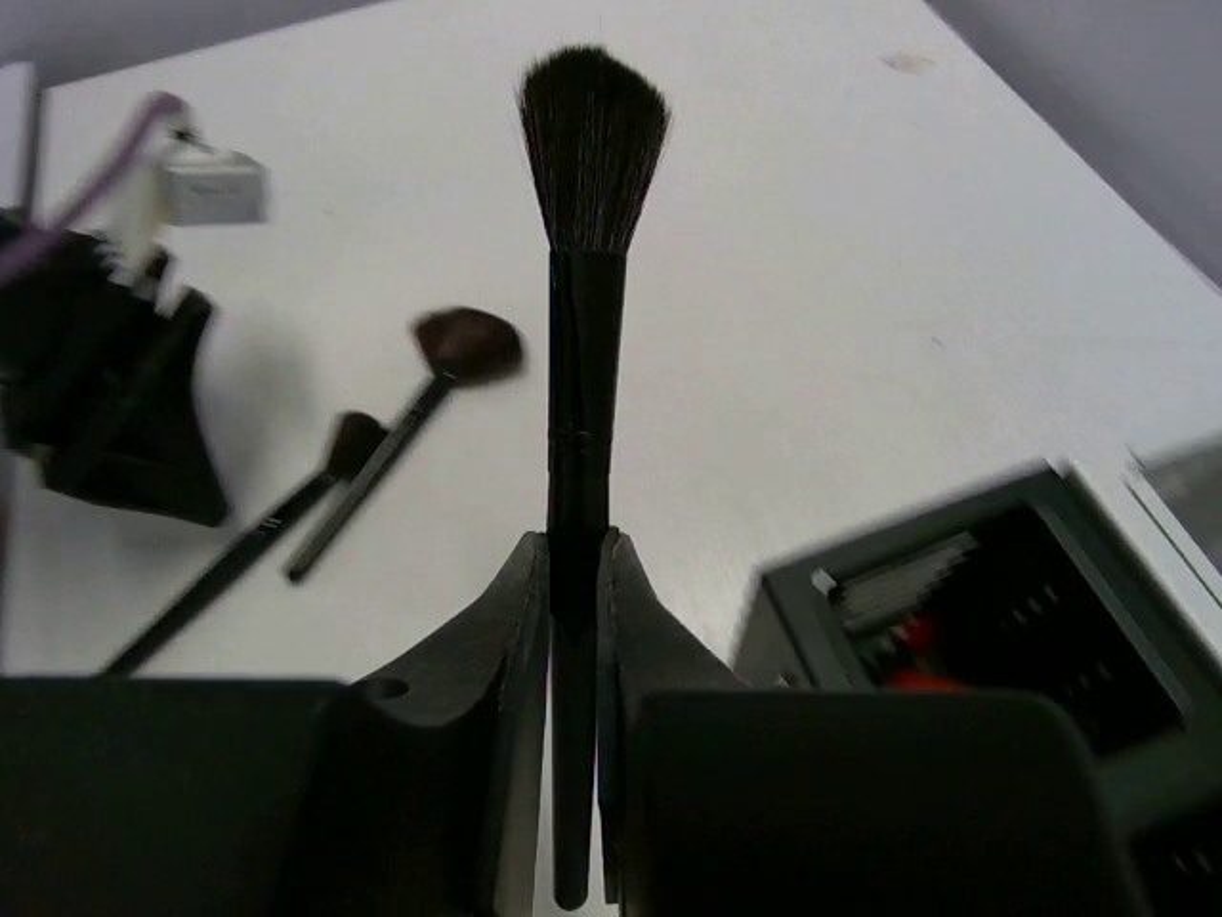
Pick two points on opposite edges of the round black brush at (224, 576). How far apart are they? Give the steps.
Physical size: about 16.7 cm
Edges: (143, 664), (373, 419)
Apparent size = sqrt((373 - 143)^2 + (664 - 419)^2) = 336 px
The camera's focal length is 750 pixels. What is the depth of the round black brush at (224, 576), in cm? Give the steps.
Distance from the camera = focal length * physical size / apparent size = 750 * 16.7 / 336 = 37.3 cm
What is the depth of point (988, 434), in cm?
39.9
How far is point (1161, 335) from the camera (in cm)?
42.3
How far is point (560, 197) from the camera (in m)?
0.119
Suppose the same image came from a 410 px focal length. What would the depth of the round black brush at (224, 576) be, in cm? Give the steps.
Distance from the camera = focal length * physical size / apparent size = 410 * 16.7 / 336 = 20.4 cm
